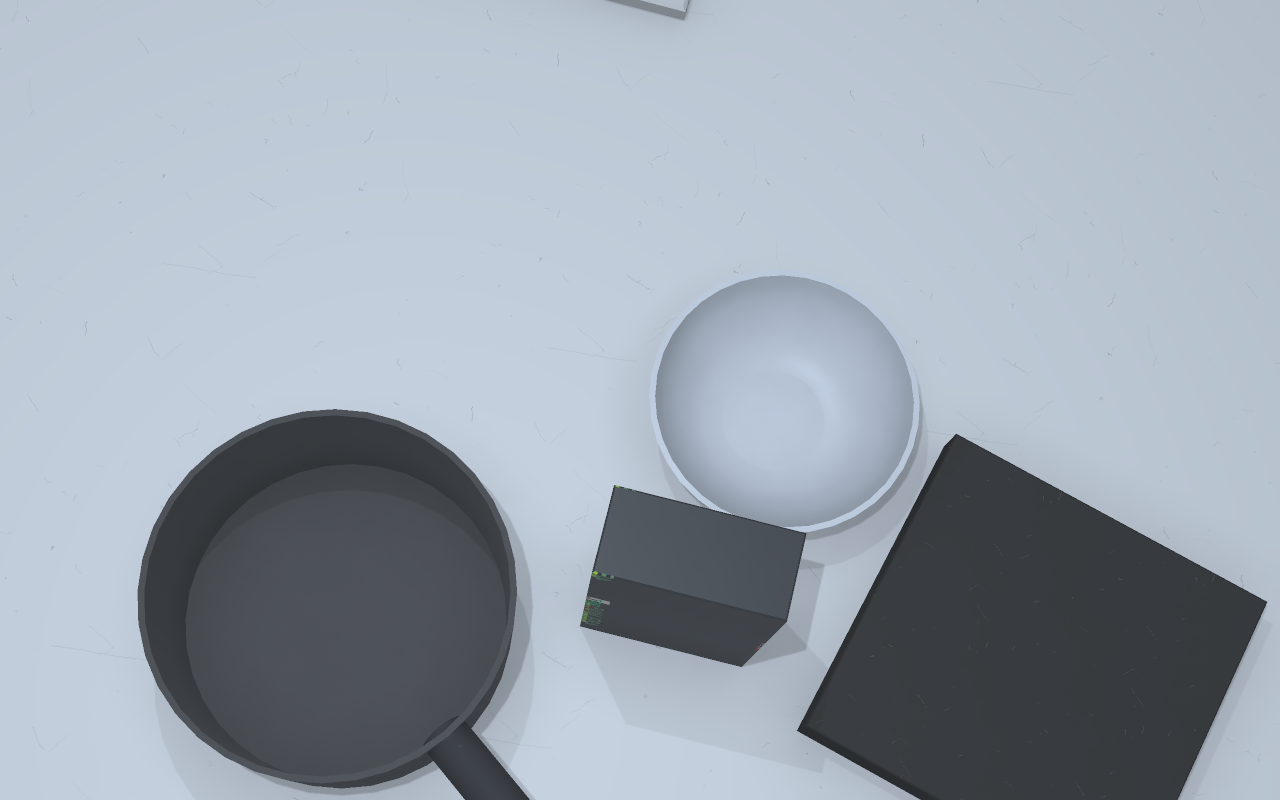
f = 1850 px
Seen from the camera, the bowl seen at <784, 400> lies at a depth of 96.5 centimeters.
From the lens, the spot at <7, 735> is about 90.2 centimeters away.
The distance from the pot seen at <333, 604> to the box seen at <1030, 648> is 34.7 centimeters.
